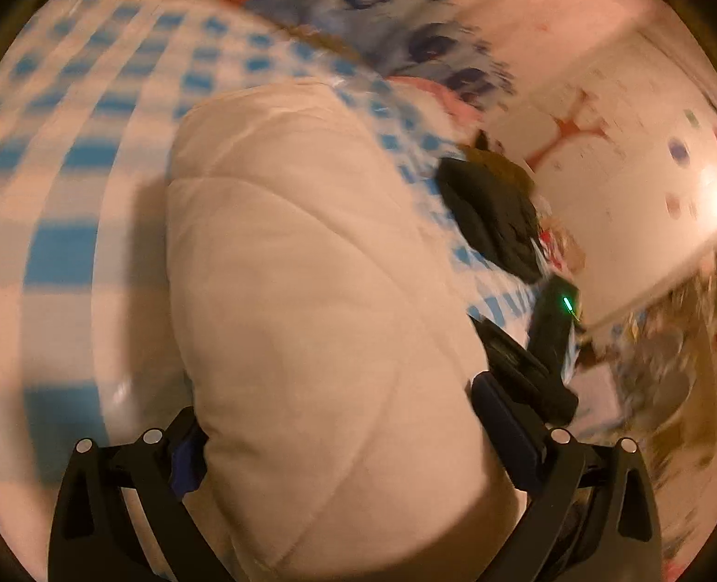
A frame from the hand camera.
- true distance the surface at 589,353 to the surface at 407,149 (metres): 1.344
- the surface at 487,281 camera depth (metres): 0.513
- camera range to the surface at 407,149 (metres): 0.658
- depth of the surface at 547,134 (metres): 1.181
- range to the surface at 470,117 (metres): 1.140
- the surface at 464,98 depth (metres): 1.152
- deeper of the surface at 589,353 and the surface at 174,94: surface at 589,353
